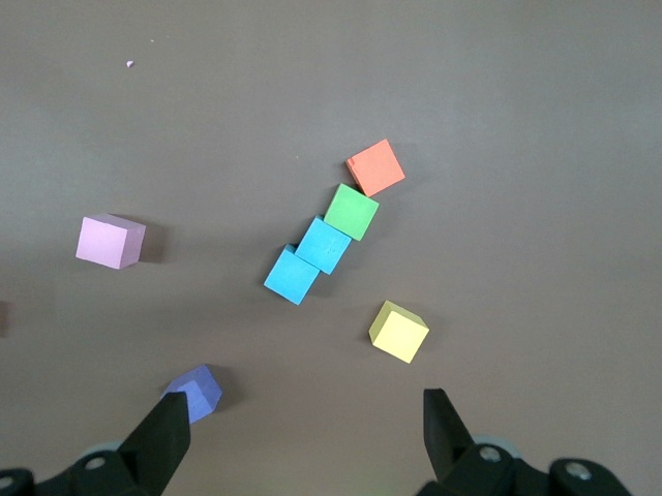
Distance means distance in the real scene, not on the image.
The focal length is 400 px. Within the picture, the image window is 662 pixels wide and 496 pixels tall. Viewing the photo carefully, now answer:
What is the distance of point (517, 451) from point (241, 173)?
0.66m

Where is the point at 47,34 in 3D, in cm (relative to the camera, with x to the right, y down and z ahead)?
(-40.5, -30.5, 56.2)

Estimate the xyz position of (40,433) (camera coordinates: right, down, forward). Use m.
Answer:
(-0.485, 0.305, 0.657)

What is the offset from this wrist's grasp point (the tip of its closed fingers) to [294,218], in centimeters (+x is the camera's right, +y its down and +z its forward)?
(-4.9, -10.7, 44.9)

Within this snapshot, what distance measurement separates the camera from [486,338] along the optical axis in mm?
650

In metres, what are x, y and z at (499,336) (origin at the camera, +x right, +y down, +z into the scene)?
(0.270, 0.142, 0.650)

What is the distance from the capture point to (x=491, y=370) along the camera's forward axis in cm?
65.9

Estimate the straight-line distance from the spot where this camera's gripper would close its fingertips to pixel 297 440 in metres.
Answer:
0.57

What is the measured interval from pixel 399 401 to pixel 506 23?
1.983ft

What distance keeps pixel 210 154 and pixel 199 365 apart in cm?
33.5

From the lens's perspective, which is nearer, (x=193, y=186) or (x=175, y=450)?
(x=175, y=450)

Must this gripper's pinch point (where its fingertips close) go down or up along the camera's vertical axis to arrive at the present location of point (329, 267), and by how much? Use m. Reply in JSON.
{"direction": "up", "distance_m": 0.035}

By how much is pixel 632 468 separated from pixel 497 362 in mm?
323

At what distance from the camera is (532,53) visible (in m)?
0.58

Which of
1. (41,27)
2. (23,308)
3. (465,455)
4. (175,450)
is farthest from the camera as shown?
(23,308)

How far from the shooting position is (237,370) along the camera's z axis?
2.130 feet

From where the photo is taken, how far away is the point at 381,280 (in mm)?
631

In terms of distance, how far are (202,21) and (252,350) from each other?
1.634 ft

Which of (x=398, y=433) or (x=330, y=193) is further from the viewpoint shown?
(x=398, y=433)

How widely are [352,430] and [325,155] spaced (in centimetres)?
45.3

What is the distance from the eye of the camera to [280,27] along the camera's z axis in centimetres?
56.8

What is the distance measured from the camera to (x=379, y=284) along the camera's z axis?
0.63 meters

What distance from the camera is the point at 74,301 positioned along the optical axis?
623mm

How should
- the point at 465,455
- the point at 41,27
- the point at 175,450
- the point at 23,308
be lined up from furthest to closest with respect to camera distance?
the point at 23,308
the point at 41,27
the point at 175,450
the point at 465,455

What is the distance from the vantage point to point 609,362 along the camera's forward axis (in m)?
0.66

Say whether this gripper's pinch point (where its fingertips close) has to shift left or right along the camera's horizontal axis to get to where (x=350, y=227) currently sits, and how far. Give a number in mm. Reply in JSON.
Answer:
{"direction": "right", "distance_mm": 34}

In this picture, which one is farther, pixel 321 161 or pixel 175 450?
pixel 321 161
